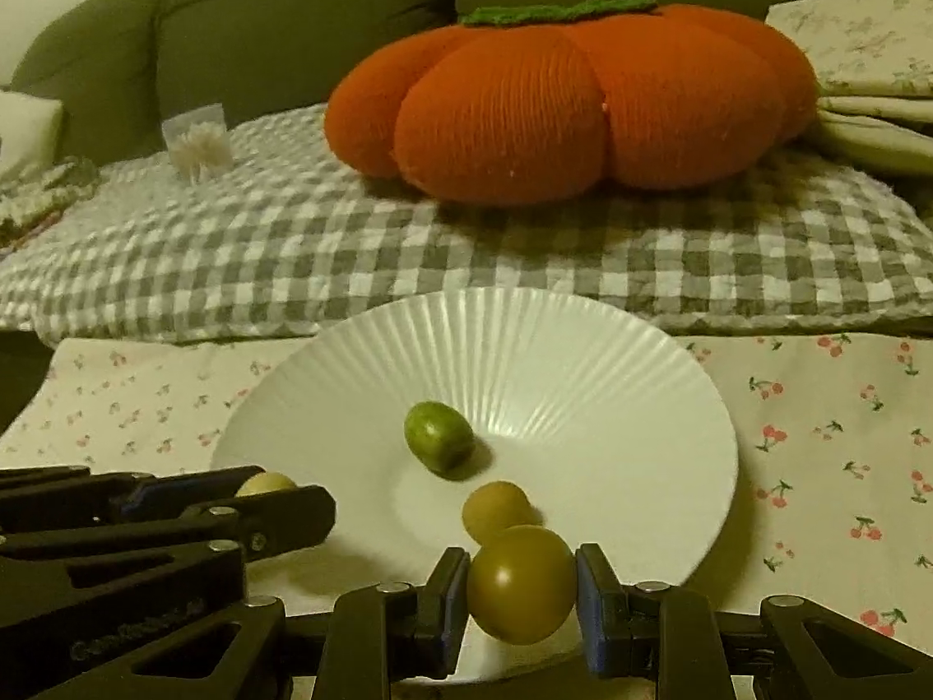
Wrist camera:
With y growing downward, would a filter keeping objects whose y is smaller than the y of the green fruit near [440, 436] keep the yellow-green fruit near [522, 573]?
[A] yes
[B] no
B
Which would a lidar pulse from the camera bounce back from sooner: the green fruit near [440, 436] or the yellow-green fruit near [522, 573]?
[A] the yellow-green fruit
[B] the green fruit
A
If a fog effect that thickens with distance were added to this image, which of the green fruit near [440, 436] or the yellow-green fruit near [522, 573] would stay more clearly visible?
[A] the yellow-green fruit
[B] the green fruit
A
